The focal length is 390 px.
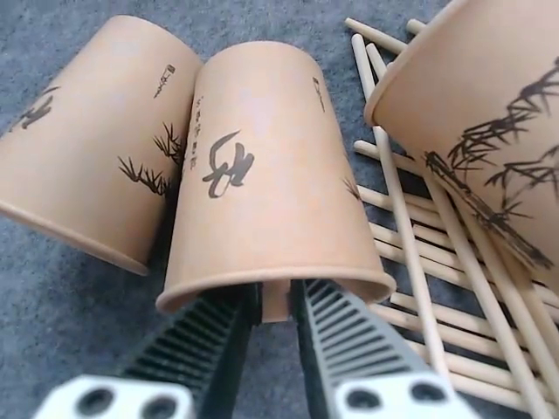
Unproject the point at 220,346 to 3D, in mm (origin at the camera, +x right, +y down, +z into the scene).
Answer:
(-14, 32, 91)

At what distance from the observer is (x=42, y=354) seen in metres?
0.18

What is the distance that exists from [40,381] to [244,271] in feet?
0.47

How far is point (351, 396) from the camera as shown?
0.07m

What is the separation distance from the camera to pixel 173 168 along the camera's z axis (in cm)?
15.2

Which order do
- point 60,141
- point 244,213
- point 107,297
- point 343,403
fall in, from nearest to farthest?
1. point 343,403
2. point 244,213
3. point 60,141
4. point 107,297

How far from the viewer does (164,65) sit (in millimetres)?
148

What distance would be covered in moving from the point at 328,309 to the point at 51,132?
101 millimetres

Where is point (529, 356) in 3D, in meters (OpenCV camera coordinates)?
(0.086, 0.051, 0.135)

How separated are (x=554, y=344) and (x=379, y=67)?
0.13 metres

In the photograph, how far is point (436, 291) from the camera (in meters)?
0.15

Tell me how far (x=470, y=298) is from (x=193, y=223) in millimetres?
108

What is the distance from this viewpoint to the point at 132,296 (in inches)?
6.89

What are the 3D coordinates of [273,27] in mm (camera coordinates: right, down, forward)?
(-3, -92, 202)

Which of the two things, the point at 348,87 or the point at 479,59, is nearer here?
the point at 479,59

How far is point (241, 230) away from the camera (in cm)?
9.7

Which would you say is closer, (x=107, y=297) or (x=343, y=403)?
(x=343, y=403)

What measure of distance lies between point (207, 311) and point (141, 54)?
3.90 inches

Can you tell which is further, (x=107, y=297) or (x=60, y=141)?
(x=107, y=297)

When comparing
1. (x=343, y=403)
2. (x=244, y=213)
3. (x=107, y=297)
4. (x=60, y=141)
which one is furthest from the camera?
(x=107, y=297)

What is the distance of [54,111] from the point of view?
0.422 feet

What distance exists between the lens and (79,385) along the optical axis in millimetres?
72

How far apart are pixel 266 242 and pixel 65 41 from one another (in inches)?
8.40
